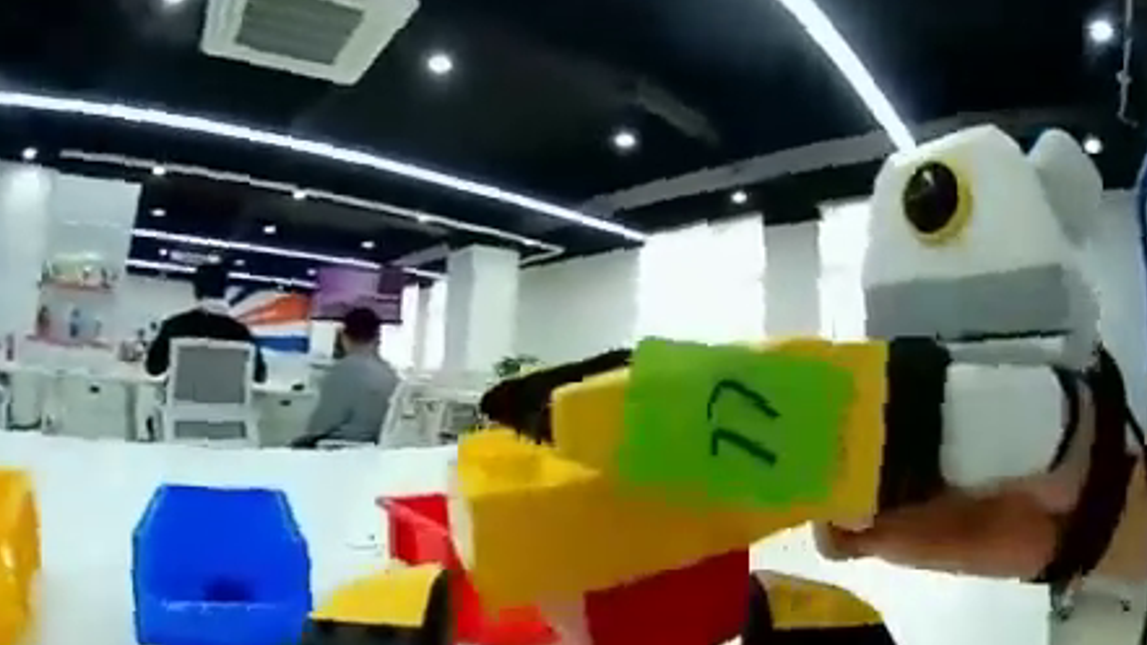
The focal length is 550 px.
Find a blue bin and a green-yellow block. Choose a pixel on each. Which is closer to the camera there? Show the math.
Blue bin: at (219, 557), depth: about 33.2 cm
Green-yellow block: at (729, 422), depth: about 6.4 cm
Comparison: 6.4 < 33.2
Closer: green-yellow block
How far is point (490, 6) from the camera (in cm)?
251.6
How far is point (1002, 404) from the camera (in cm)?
7.1
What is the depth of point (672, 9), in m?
2.557
